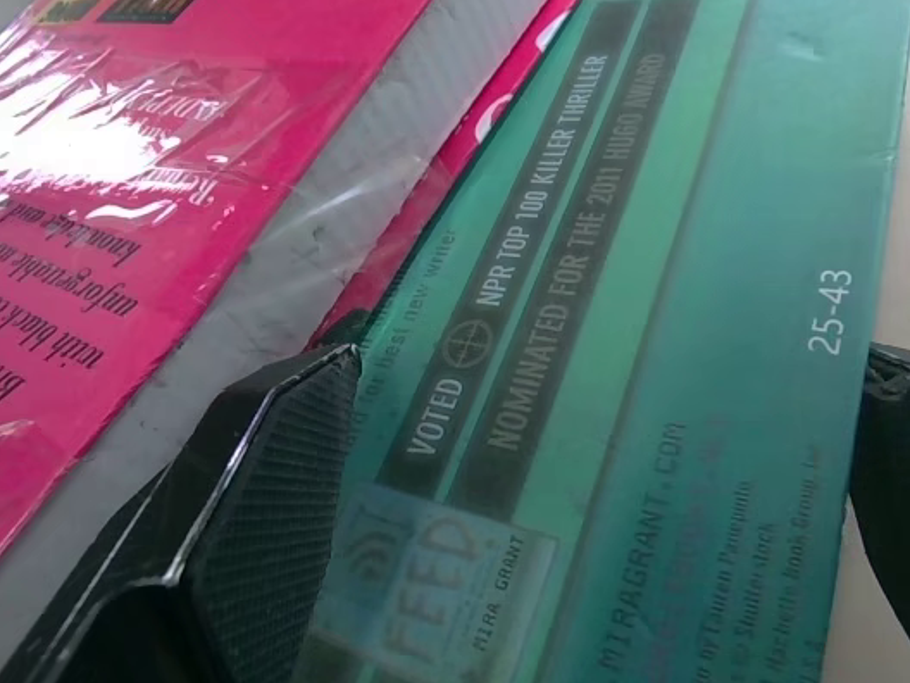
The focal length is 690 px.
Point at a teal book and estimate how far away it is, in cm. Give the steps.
Location: (616, 349)
Edge pixels: (383, 306), (860, 378)
Size in the image = sqrt((860 - 383)^2 + (378 - 306)^2) = 482 px
True size ≈ 7.9 cm
Depth = focal length * true size / size in the image = 690 * 7.9 / 482 = 11.3 cm
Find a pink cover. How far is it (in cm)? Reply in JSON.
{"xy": [371, 280], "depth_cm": 12.8}
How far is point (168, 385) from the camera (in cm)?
9.8
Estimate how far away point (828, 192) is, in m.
0.11
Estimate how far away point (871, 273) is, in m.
0.10
